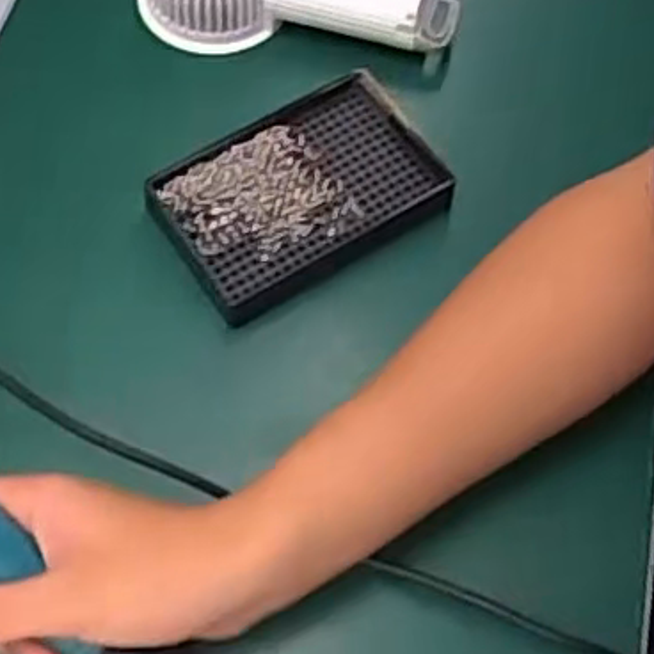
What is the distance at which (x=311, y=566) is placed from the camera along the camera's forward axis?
416 mm

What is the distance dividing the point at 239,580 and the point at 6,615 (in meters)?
0.09

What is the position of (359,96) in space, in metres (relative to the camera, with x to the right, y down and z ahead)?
(0.018, -0.125, 0.573)

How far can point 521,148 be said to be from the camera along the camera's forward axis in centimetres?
81.1

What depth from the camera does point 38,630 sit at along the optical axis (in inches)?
15.18

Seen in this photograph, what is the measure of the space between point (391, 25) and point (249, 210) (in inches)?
5.44

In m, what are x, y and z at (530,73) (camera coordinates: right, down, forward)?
(0.148, -0.186, 0.784)

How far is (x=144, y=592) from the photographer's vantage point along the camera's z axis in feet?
1.29

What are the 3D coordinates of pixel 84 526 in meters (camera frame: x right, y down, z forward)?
(-0.092, 0.076, 0.396)

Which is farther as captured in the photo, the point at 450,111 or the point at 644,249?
the point at 450,111

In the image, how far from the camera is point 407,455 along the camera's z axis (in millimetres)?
430

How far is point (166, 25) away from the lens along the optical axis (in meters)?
0.60

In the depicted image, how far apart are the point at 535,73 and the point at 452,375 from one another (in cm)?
41.7

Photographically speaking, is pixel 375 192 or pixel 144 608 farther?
pixel 375 192

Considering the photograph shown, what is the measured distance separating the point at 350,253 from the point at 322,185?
1.65 inches

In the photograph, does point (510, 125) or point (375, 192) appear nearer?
point (375, 192)

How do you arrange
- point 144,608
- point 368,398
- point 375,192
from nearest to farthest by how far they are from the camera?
1. point 144,608
2. point 368,398
3. point 375,192

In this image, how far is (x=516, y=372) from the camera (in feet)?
1.45

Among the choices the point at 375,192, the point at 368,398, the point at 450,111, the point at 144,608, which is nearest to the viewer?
the point at 144,608

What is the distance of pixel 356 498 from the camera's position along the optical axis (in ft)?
1.38

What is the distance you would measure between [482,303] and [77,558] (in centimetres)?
19.2

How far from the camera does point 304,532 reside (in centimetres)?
41.1

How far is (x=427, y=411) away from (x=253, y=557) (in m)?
0.09
